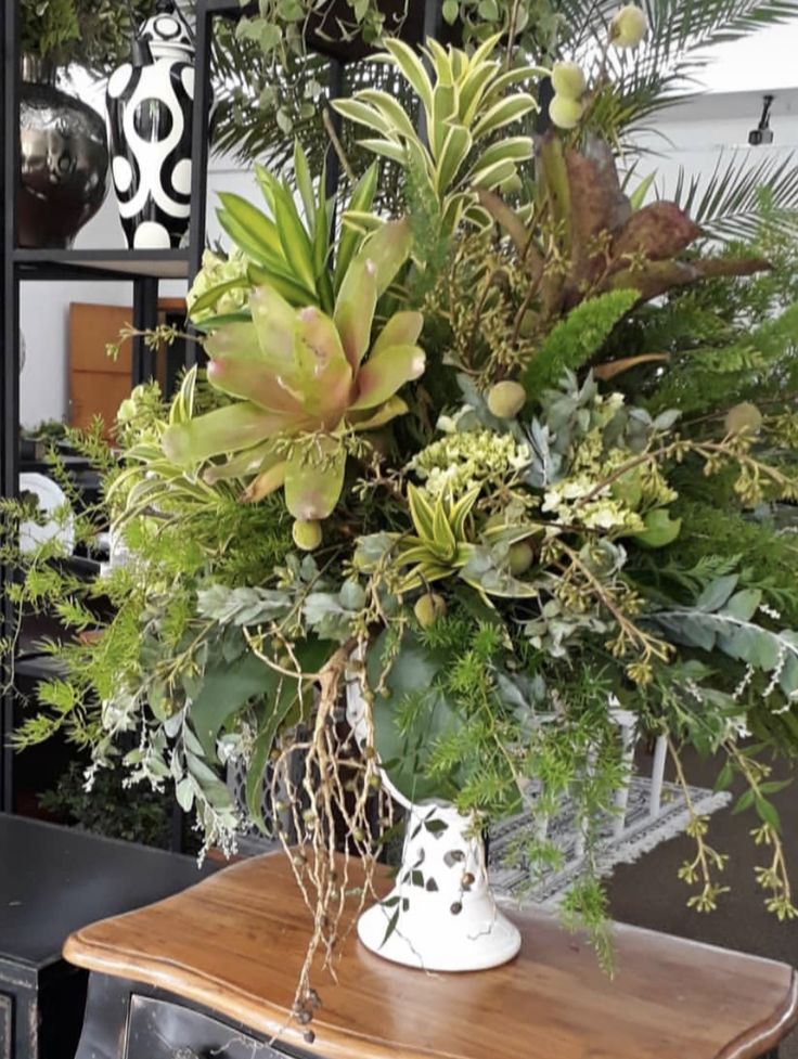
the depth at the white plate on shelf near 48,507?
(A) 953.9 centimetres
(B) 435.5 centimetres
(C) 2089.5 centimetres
B
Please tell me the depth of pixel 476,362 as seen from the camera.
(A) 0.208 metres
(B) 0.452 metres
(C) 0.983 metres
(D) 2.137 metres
D
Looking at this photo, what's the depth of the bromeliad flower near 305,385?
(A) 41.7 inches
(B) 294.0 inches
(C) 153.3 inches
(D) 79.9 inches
D
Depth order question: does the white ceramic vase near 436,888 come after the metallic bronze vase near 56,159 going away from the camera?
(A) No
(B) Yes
A
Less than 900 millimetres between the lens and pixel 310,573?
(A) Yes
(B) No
B
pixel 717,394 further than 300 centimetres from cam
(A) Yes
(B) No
B
